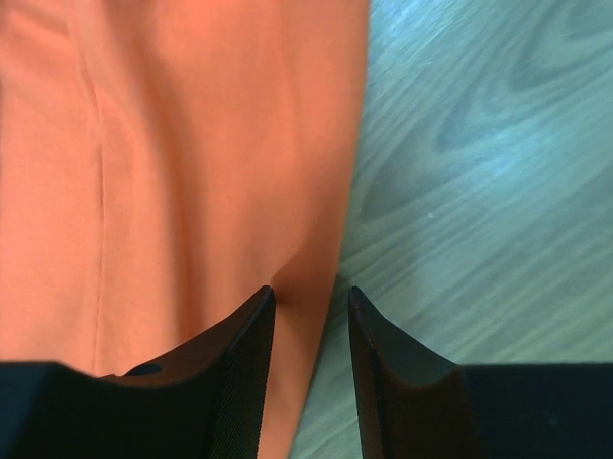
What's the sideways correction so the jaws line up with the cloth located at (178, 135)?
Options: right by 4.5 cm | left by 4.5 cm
left by 4.5 cm
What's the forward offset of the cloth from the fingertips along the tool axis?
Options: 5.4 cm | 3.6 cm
3.6 cm
